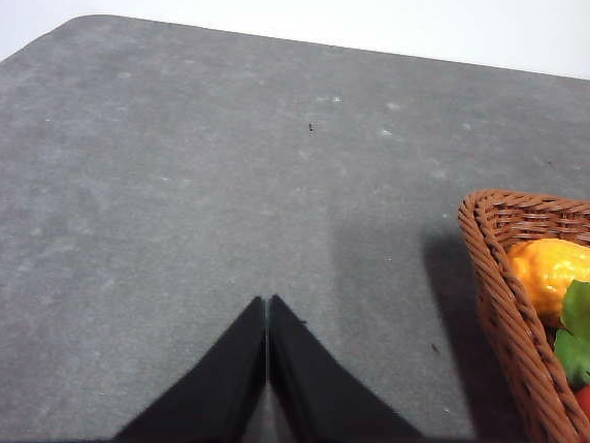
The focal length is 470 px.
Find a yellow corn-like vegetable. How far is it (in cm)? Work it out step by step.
Pixel: (547, 262)
Endpoints: (548, 239), (548, 323)
Size in the image = 323 − 239 = 84 px
Actual size ≈ 4.5 cm
Distance from the camera = focal length × actual size / size in the image = 470 × 4.5 / 84 = 25.2 cm
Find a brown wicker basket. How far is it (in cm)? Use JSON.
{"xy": [485, 216], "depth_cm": 26.2}
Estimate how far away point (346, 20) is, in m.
0.70
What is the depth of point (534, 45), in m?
0.71
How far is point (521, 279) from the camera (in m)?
0.25
